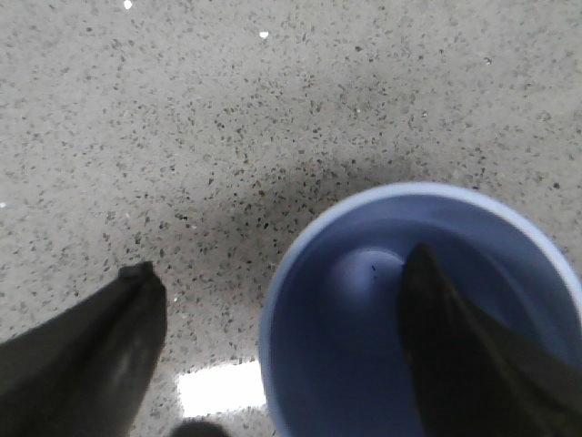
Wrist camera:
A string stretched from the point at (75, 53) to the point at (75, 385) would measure 8 inches.
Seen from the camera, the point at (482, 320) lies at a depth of 3 inches.
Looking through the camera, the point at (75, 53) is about 9 inches away.
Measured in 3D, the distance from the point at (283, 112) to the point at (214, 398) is 6 inches.
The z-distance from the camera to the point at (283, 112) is 9 inches.
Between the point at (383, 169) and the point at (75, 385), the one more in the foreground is the point at (75, 385).
